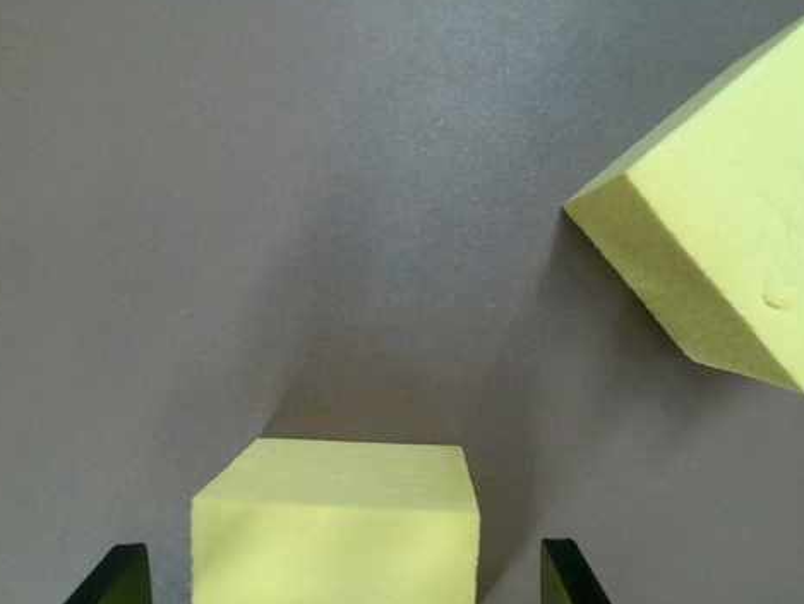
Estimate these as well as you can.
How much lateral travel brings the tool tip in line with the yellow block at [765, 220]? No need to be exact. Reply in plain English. The horizontal offset in the image from the tool tip to the yellow block at [765, 220] is 3in right.
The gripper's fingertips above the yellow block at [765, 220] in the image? No.
